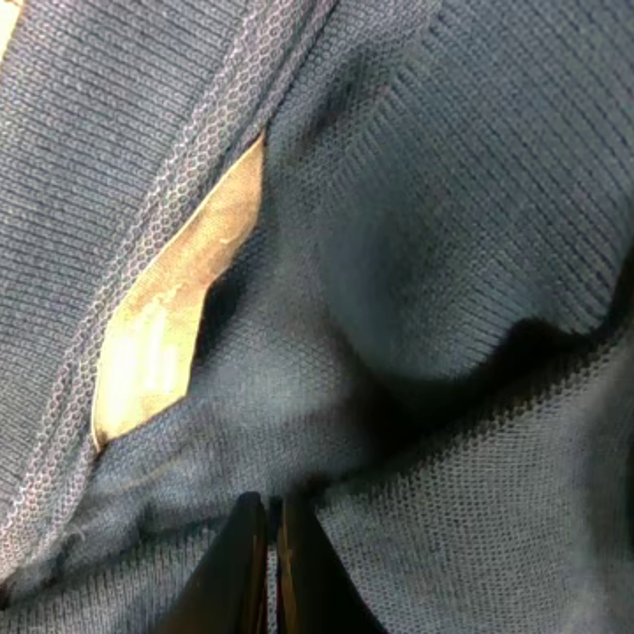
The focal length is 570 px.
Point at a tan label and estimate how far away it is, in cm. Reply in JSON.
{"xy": [154, 324], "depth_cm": 8.4}
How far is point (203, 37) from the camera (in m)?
0.075
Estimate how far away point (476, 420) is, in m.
0.085
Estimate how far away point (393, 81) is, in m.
0.076
